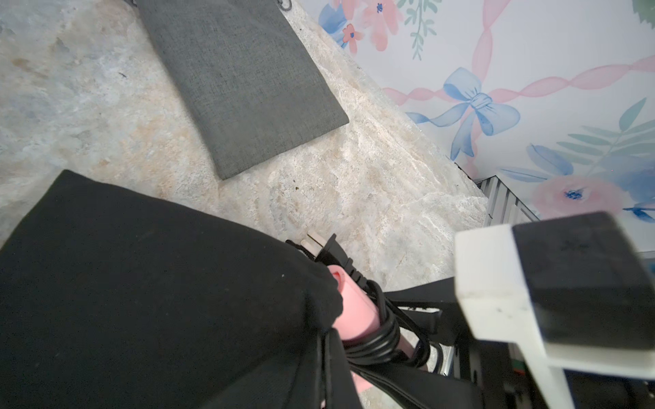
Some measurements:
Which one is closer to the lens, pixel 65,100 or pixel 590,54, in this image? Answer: I'd say pixel 65,100.
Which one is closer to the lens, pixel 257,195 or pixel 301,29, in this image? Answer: I'd say pixel 257,195.
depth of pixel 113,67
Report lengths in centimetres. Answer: Maybe 26.2 centimeters.
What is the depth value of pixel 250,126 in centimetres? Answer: About 28.4 centimeters from the camera.
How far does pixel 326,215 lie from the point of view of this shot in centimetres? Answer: It's 31.8 centimeters away.
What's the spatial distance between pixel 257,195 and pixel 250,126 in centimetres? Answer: Around 8.0 centimeters.
